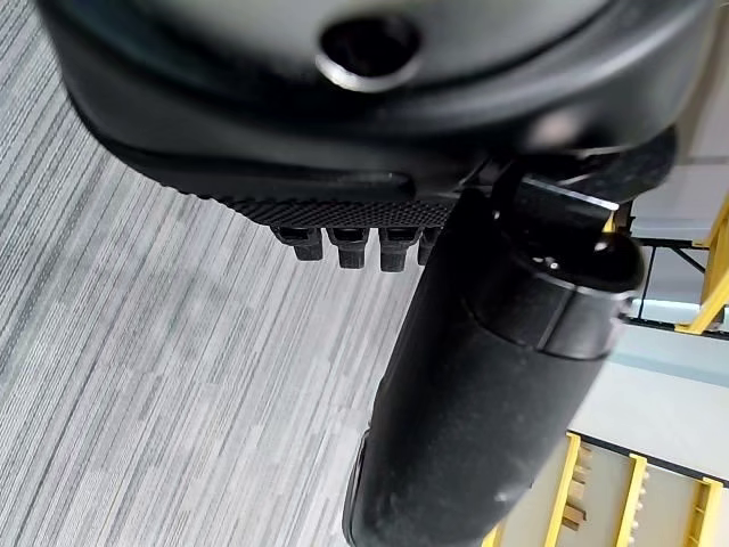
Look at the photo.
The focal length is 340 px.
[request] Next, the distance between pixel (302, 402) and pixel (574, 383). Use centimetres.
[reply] The distance from pixel (302, 402) to pixel (574, 383) is 103.0cm.
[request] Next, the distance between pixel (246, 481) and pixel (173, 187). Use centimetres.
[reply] The distance from pixel (246, 481) to pixel (173, 187) is 102.7cm.
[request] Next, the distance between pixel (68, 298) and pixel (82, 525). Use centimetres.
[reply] The distance from pixel (68, 298) to pixel (82, 525) is 39.7cm.
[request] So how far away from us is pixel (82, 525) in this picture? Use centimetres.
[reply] The distance from the camera to pixel (82, 525) is 58.3cm.
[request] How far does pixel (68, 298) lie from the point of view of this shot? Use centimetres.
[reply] Pixel (68, 298) has a depth from the camera of 51.8cm.
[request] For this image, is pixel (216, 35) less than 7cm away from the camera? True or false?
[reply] True
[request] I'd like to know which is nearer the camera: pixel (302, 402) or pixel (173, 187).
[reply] Between pixel (302, 402) and pixel (173, 187), the one more in the foreground is pixel (173, 187).
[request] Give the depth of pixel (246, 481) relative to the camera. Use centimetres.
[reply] Seen from the camera, pixel (246, 481) lies at a depth of 90.0cm.
